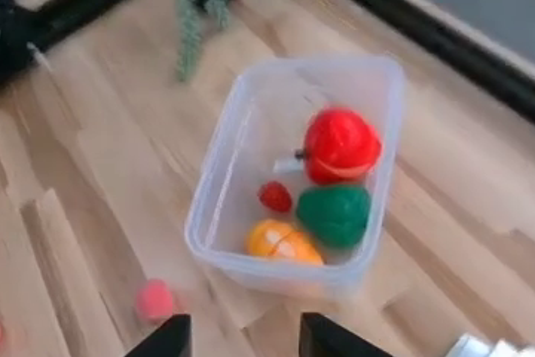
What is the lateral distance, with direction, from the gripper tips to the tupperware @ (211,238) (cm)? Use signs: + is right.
-0.7
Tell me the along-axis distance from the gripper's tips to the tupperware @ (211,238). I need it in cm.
22.2
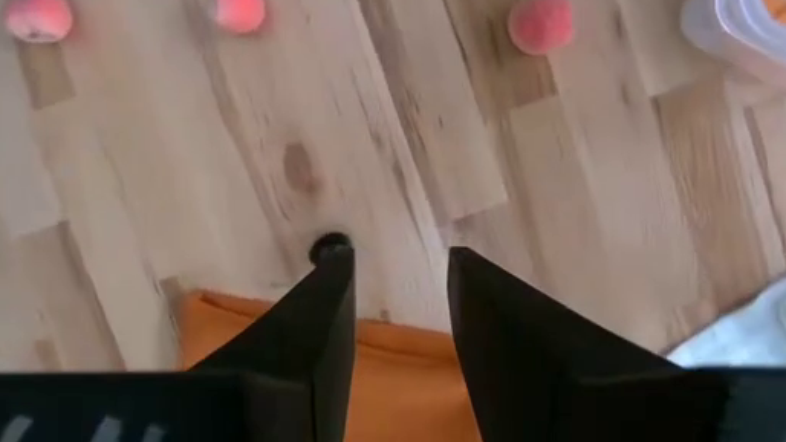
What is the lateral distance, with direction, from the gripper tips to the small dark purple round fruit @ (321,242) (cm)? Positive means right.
-3.5
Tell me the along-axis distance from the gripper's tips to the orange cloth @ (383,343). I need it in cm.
15.3
